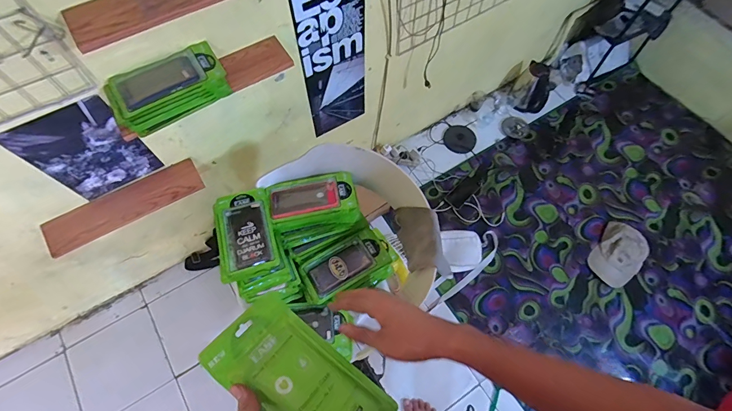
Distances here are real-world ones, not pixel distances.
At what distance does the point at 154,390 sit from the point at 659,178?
2.216 metres

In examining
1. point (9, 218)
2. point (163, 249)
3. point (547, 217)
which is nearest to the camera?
point (9, 218)

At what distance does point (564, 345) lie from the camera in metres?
1.337

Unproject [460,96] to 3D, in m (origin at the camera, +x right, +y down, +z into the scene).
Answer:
(0.450, -0.520, 1.772)

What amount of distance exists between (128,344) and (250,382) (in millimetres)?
1224

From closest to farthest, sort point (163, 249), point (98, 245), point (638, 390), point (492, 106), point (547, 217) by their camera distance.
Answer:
point (638, 390) → point (98, 245) → point (163, 249) → point (547, 217) → point (492, 106)

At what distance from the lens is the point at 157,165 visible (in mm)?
1001

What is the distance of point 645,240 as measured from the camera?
1485 millimetres

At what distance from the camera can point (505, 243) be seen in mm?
1516

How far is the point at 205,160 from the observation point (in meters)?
1.080

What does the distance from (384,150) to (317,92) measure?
19.23 inches

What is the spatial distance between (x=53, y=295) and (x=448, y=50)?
66.43 inches

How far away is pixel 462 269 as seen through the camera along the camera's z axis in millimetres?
1452

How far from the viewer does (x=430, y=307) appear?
1.403m

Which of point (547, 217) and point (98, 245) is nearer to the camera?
point (98, 245)

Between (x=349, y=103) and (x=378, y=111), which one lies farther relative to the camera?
(x=378, y=111)

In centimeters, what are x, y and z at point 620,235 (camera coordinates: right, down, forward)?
(102.8, 12.0, 150.6)

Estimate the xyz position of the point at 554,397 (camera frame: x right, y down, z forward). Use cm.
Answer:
(18.8, 19.2, 37.1)

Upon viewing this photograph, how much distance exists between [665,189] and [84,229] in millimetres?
2169

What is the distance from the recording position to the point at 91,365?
1.316 meters

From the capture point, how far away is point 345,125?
137.4cm

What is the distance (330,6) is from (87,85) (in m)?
0.550

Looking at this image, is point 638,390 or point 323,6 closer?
point 638,390
